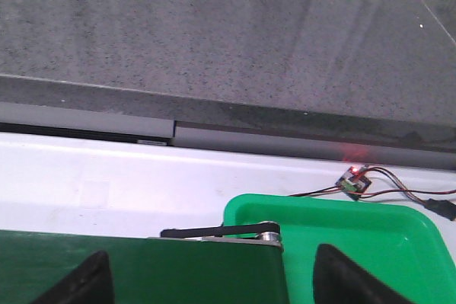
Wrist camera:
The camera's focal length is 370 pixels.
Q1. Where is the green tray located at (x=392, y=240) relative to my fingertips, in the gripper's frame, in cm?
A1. Right: 22.1 cm, then down: 17.1 cm, then forward: 31.5 cm

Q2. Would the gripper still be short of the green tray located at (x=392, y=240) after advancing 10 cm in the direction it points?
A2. Yes

